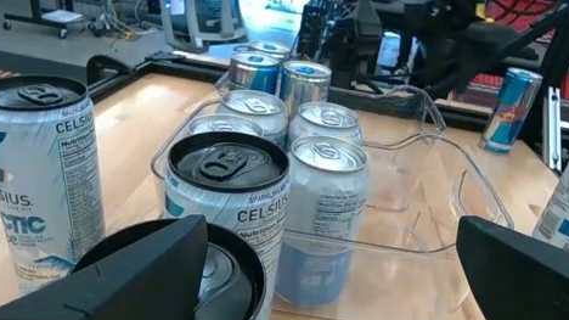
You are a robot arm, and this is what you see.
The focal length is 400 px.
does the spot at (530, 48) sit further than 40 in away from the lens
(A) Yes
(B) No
(B) No
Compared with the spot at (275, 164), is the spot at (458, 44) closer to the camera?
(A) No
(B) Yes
(A) No
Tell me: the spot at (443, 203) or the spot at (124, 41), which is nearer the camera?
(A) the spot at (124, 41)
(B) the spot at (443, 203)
(B) the spot at (443, 203)
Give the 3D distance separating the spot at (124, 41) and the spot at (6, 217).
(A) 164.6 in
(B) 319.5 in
(A) 164.6 in
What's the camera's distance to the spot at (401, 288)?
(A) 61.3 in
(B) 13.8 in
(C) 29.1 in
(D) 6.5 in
(B) 13.8 in
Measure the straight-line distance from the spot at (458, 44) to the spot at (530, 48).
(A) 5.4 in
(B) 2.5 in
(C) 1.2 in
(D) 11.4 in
(D) 11.4 in
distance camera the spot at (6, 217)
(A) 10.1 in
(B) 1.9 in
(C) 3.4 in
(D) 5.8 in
(A) 10.1 in
